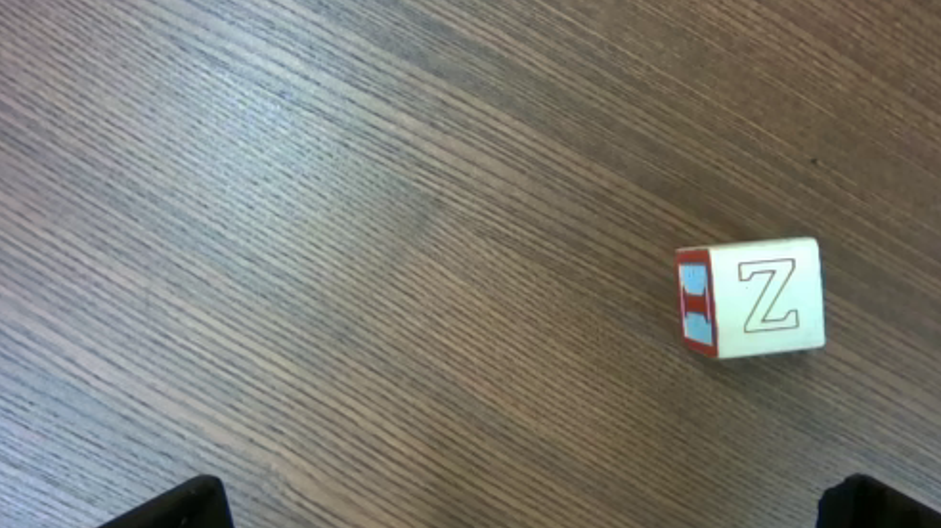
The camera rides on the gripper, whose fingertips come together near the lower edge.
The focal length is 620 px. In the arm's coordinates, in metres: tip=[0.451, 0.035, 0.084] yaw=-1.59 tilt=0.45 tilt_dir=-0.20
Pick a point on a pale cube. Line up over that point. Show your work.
Pale cube: pixel (750, 282)
Going straight down, the gripper lands at: (508, 396)
Gap right in the picture: about 0.062 m
Gap up in the picture: about 0.035 m
Picture right, in the arm's axes = (cos(yaw), sin(yaw)) = (cos(-1.59), sin(-1.59)) = (-0.019, -1.000)
Picture up, in the arm's axes = (-sin(yaw), cos(yaw)) = (1.000, -0.019)
Move = gap right * picture right + gap up * picture up = 0.062 * (-0.019, -1.000) + 0.035 * (1.000, -0.019) = (0.034, -0.063) m
Target = tip + move = (0.451, 0.035) + (0.034, -0.063) = (0.485, -0.028) m
Length of the move = sqrt(0.034^2 + (-0.063)^2) = 0.072 m
Lined up to begin with (within 0.02 m)? 0.072 >= 0.02, so no
